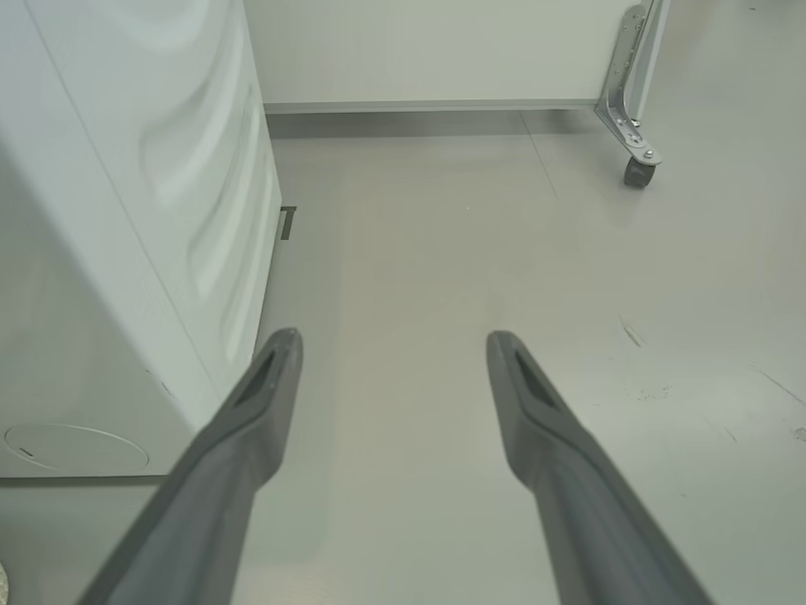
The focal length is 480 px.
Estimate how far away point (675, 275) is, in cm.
63.3
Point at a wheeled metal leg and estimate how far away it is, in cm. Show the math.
Pixel: (612, 101)
Edges: (618, 34), (633, 186)
Apparent span = √((633 − 618)² + (186 − 34)²) = 153 px
Actual span ≈ 24.8 cm
Depth = focal length × actual span / apparent span = 480 × 24.8 / 153 = 77.8 cm
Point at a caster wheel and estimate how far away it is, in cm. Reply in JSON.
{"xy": [638, 171], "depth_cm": 75.1}
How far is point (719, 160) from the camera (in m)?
0.83
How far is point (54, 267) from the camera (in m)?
0.23
